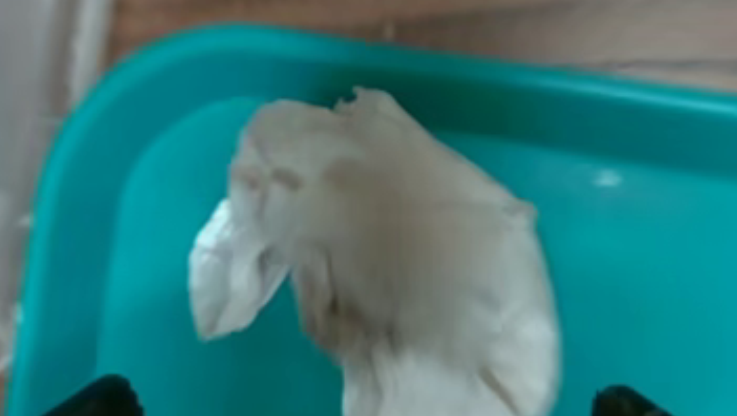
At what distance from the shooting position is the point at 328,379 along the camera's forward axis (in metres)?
0.162

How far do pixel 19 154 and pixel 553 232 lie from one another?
0.130 m

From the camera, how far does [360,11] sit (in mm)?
160

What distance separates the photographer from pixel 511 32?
154mm

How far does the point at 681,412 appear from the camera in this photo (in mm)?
150

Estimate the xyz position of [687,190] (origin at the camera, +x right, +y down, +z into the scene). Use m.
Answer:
(0.069, -0.004, 0.147)

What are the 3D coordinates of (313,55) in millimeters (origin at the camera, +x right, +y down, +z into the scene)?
(-12, -33, 145)

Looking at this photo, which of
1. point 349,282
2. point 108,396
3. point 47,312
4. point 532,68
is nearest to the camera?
point 108,396

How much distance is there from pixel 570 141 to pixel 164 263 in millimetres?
100

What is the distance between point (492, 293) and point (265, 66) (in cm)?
7.4

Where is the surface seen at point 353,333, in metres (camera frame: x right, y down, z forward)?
(-0.002, 0.020, 0.111)

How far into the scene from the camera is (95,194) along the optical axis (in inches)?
6.41

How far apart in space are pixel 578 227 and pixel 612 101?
0.030 m

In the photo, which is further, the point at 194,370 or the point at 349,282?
the point at 194,370

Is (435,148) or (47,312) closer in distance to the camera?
(435,148)

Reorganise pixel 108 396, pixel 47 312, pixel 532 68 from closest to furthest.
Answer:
pixel 108 396
pixel 532 68
pixel 47 312

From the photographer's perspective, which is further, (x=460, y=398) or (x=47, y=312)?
(x=47, y=312)

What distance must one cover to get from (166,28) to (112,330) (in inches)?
3.01

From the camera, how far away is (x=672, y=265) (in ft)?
0.487

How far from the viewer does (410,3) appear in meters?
0.157

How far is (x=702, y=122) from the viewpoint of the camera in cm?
13.6

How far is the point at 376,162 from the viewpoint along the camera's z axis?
0.108m
